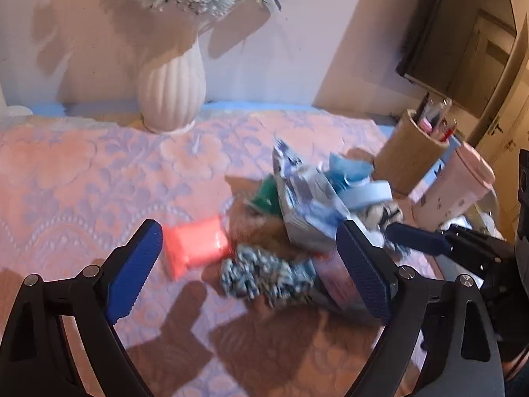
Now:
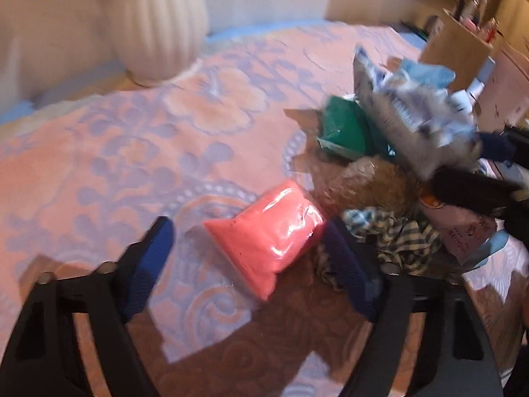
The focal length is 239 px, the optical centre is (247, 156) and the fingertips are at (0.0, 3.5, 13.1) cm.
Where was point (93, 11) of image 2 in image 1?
[129, 58]
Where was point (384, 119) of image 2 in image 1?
[280, 195]
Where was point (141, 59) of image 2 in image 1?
[152, 110]
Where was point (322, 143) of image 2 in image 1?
[246, 201]
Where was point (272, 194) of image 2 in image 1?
[201, 221]
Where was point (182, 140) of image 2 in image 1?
[162, 175]
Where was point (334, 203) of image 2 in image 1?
[236, 238]
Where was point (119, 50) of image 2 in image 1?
[139, 97]
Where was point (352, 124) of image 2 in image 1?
[274, 194]
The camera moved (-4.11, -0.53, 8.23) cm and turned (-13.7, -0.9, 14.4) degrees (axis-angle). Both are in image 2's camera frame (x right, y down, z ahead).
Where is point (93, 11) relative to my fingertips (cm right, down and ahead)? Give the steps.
Match in image 1: (129, 58)
Lens distortion: too large to triangulate
Depth by eye ≈ 18.8 cm
Right of the camera ≈ -17.1 cm
Down from the camera ≈ -16.2 cm
Offset = (right, down, depth) - fingertips = (-17.1, -16.2, 18.8) - (0.0, 3.5, 13.1) = (-17.1, -19.7, 5.7) cm
Would closing now pinch that exact spot? no
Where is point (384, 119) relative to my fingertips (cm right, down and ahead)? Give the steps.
Match in image 1: (280, 195)
Lens distortion: too large to triangulate
Depth by eye ≈ 11.9 cm
Right of the camera ≈ 7.8 cm
Down from the camera ≈ -2.1 cm
Offset = (right, down, depth) - fingertips = (7.8, -2.1, 11.9) - (0.0, 3.5, 13.1) = (7.8, -5.6, -1.2) cm
Would closing now pinch that exact spot? no
